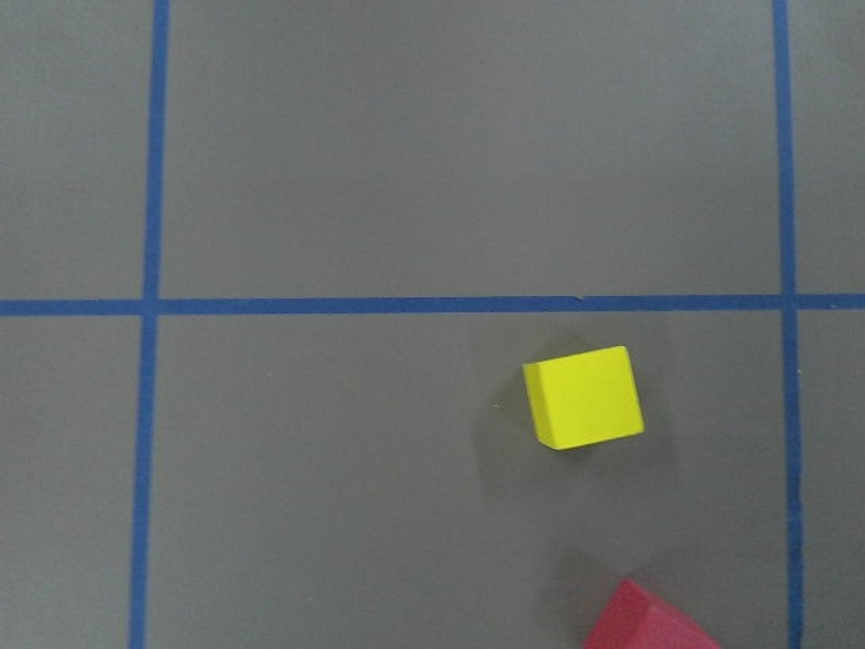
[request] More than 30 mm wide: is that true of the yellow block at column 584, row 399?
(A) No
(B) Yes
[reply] (B) Yes
